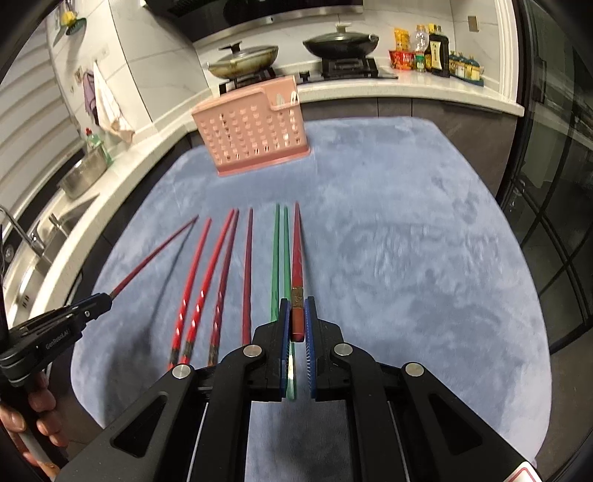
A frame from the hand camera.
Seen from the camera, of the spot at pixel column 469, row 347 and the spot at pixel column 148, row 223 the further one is the spot at pixel column 148, row 223.
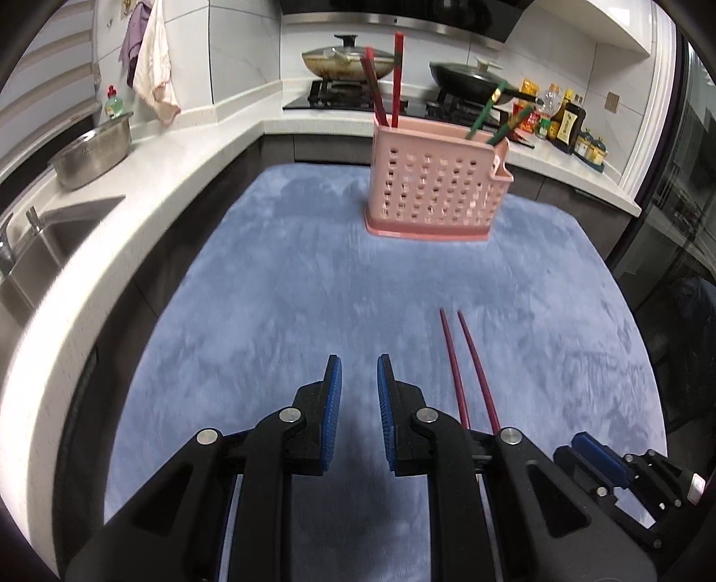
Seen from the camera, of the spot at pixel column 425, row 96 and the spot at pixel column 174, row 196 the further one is the spot at pixel column 425, row 96.
